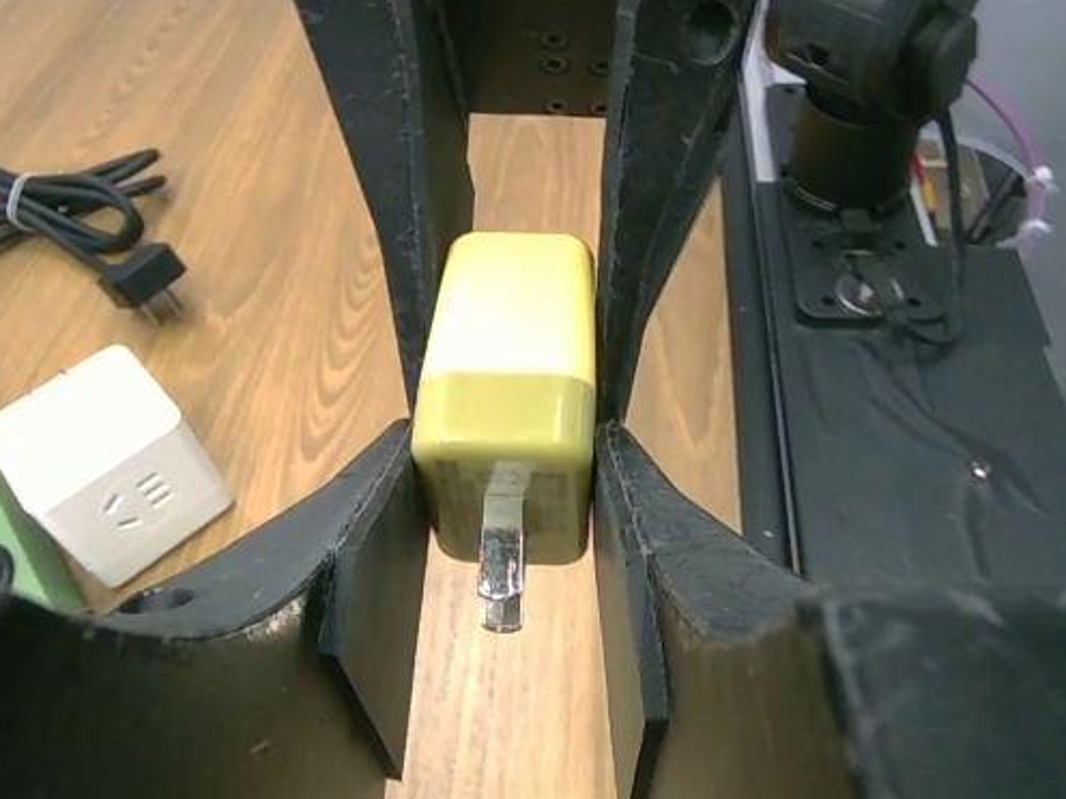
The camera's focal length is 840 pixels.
The length of the small white adapter @ (97, 452) is what?
A: 29.3 centimetres
B: 15.4 centimetres
C: 8.1 centimetres
C: 8.1 centimetres

Tell me the distance from the camera to the small white adapter @ (97, 452).
A: 30.6 centimetres
B: 20.5 centimetres
C: 45.6 centimetres
A: 30.6 centimetres

